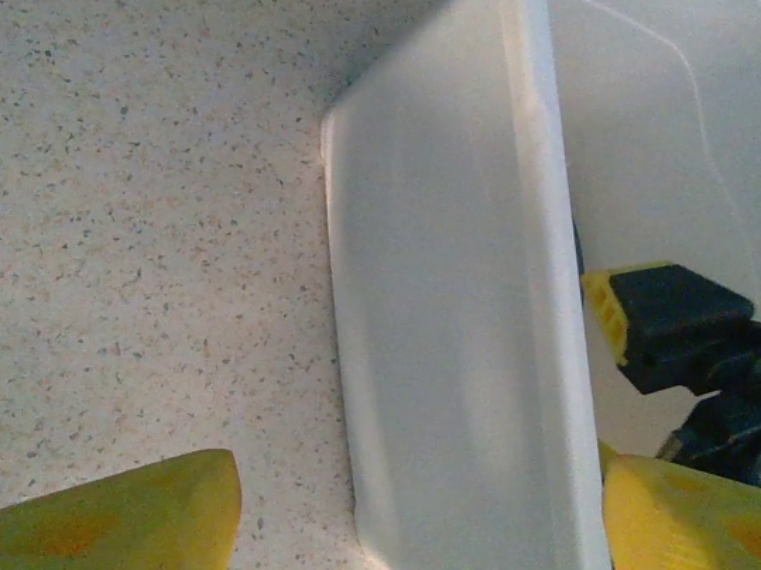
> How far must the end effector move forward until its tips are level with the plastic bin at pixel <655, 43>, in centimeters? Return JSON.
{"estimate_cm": 28.2}
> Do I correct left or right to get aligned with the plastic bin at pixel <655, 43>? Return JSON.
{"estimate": "right"}
